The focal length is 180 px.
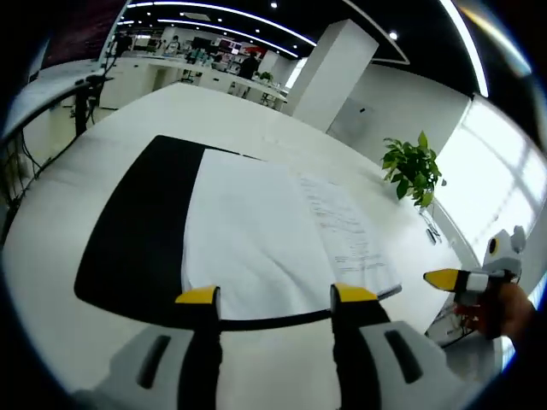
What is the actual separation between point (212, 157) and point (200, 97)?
0.499m

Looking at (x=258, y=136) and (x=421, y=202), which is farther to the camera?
(x=421, y=202)

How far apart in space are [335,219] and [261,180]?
154 millimetres

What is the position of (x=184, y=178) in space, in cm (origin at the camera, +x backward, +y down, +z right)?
(-23.9, -4.0, -13.4)

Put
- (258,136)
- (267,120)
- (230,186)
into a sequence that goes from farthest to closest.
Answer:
1. (267,120)
2. (258,136)
3. (230,186)

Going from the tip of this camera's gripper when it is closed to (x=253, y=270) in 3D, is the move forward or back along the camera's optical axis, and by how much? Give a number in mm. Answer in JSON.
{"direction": "forward", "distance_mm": 66}

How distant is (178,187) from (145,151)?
11.2 centimetres

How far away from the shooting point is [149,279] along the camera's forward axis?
0.408ft

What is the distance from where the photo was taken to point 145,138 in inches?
10.31

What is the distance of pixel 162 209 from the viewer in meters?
0.185

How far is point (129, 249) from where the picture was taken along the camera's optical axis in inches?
5.14

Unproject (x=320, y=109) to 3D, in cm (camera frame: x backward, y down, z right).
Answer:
(-257.3, -154.9, 72.5)

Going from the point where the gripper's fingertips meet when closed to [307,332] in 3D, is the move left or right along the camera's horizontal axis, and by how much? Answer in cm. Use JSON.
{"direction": "right", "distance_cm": 3.0}

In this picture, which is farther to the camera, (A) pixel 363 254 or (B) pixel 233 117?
(B) pixel 233 117

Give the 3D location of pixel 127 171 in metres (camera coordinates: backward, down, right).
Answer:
(-0.193, -0.049, -0.215)

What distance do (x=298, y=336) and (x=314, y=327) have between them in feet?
0.080

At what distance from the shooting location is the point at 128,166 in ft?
0.652

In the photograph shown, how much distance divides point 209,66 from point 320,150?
2.974 meters

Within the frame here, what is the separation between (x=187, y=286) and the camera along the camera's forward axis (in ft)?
0.454

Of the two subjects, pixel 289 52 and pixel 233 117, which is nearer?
pixel 233 117

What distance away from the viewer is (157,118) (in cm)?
33.7

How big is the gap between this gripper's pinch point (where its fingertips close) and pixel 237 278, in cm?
6.8

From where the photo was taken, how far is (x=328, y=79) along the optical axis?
7.191ft

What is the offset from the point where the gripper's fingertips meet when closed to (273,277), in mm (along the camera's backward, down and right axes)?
(-69, 20, -5)

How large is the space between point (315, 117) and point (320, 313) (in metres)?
2.998

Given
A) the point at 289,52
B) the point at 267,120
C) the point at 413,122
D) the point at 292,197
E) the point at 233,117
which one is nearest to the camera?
the point at 292,197

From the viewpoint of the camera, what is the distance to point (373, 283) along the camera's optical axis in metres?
0.234
